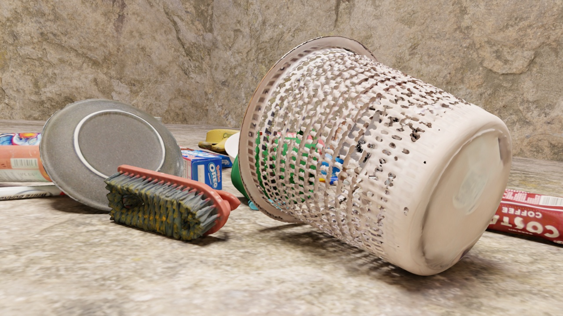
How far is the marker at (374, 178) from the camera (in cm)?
79.7
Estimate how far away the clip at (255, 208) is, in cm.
56.1
